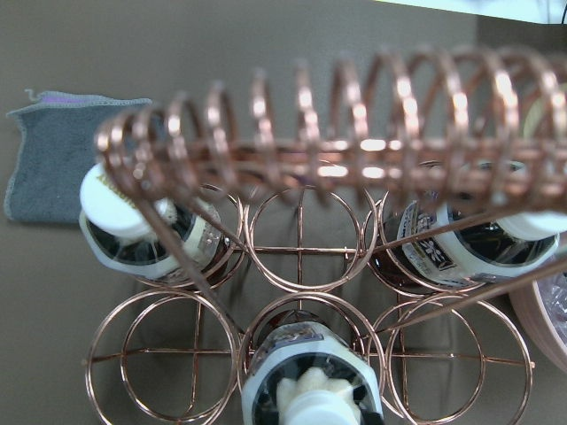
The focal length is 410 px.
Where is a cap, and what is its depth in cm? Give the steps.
Location: (107, 208)
Opposite edges: (83, 179), (134, 238)
Span in pixels = √((134 - 83)² + (238 - 179)²) = 78 px
True span ≈ 3.1 cm
Depth = focal length · true span / span in pixels = 410 · 3.1 / 78 = 16.3 cm
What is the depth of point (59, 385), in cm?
33.8
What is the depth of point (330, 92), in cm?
41.5
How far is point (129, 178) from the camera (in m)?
0.079
